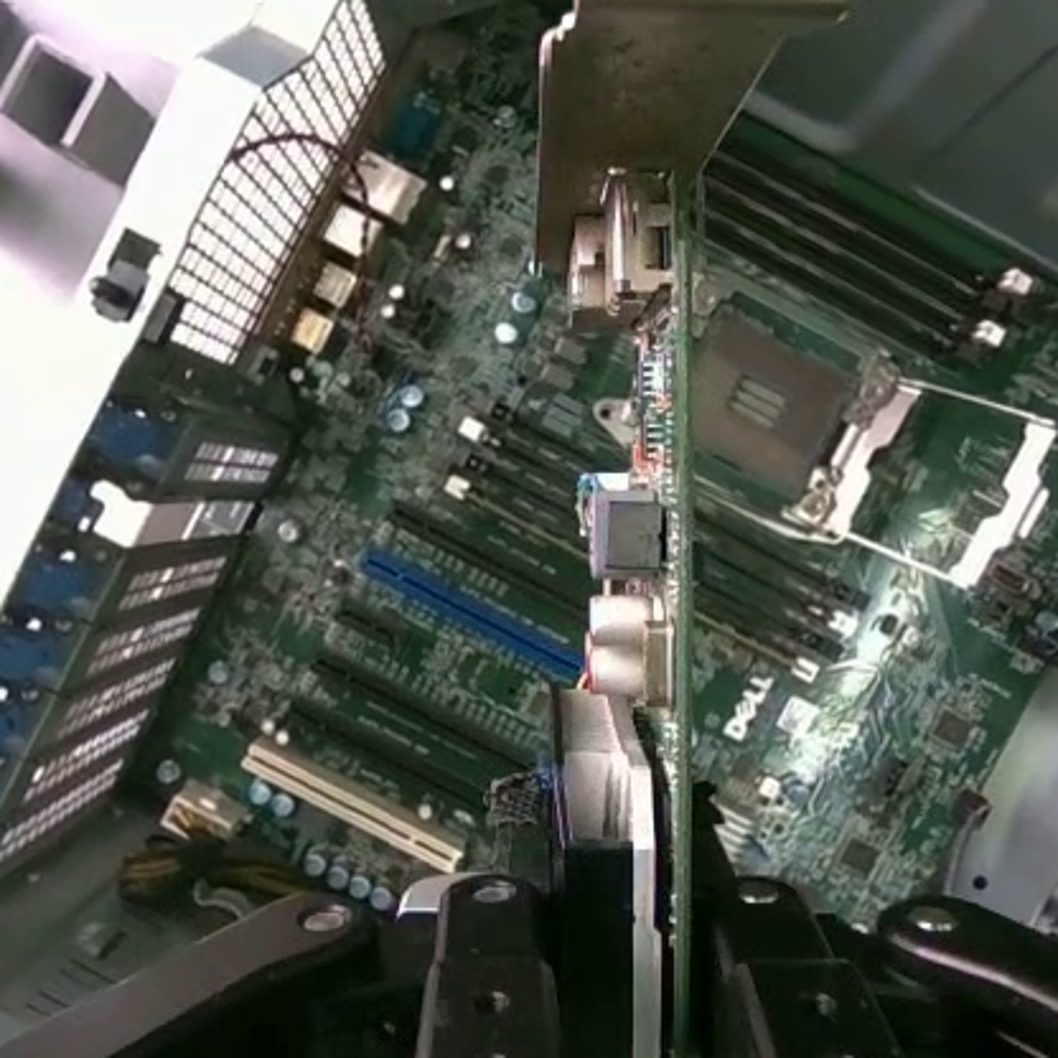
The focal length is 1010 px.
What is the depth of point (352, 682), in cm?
36.6
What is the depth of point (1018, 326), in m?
0.365
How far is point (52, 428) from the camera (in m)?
0.217
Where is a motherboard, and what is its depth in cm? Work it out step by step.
Position in the image: (921, 464)
Opposite edges: (274, 379), (1008, 736)
Span in pixels = sqrt((1008 - 274)**2 + (736 - 379)**2) = 816 px
Real span ~ 30.0 cm
Distance = focal length * real span / span in pixels = 1010 * 30.0 / 816 = 37.1 cm
